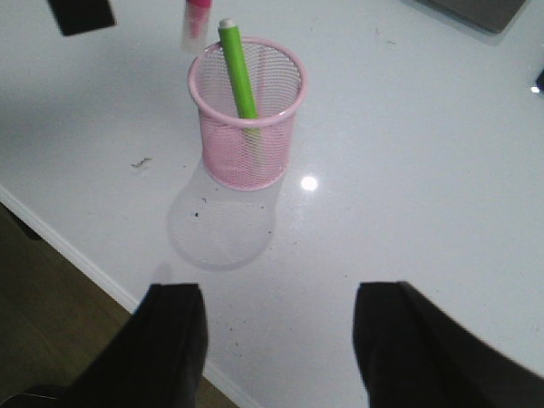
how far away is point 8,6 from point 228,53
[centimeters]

32.1 cm

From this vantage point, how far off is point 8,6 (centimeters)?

49.4 cm

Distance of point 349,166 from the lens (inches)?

16.6 in

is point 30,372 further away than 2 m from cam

No

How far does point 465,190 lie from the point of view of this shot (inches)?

16.4 in

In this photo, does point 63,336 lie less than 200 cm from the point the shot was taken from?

Yes

